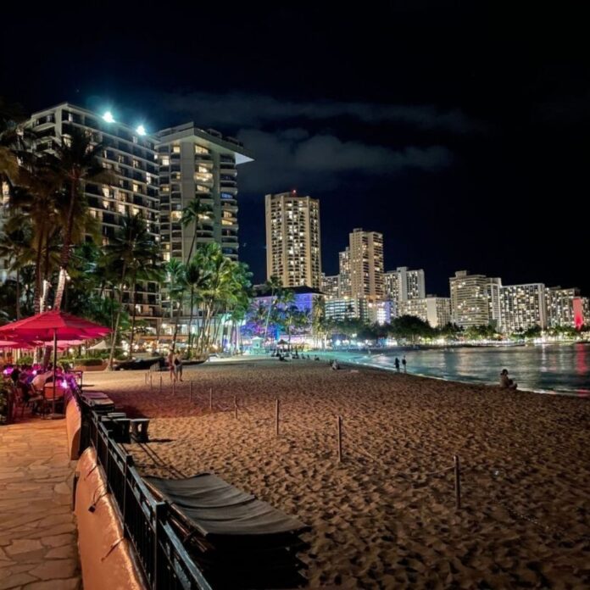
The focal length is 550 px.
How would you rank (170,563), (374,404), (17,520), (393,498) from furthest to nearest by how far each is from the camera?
(374,404) → (393,498) → (17,520) → (170,563)

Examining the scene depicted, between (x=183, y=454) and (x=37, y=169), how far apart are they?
2208 centimetres

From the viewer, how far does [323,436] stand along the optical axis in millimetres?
12656

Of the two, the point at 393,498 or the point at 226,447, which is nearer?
the point at 393,498

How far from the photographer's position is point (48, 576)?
4.73 metres

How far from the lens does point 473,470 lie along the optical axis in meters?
9.41

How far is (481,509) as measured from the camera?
7.25m

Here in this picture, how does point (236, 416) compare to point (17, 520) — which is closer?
point (17, 520)

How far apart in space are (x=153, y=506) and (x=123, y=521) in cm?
151

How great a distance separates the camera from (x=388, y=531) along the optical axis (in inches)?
253

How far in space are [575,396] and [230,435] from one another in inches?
653

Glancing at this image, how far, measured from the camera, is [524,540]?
615 cm

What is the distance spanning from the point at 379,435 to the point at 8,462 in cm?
773

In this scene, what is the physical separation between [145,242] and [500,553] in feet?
166

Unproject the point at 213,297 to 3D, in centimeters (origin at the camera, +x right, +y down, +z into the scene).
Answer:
(-1083, 28, 7294)

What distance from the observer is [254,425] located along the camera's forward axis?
1459cm

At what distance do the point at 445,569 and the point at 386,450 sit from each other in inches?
227

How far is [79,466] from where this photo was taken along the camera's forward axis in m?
7.04

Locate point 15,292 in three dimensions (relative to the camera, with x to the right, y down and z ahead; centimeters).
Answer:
(-3399, -26, 6706)

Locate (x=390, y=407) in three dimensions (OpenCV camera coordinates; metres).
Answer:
(3.20, 3.77, 18.48)

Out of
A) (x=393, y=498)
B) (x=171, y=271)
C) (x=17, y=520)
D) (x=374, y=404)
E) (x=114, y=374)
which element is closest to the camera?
(x=17, y=520)

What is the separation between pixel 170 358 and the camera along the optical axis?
101ft

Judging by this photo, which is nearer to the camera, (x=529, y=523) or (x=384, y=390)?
(x=529, y=523)
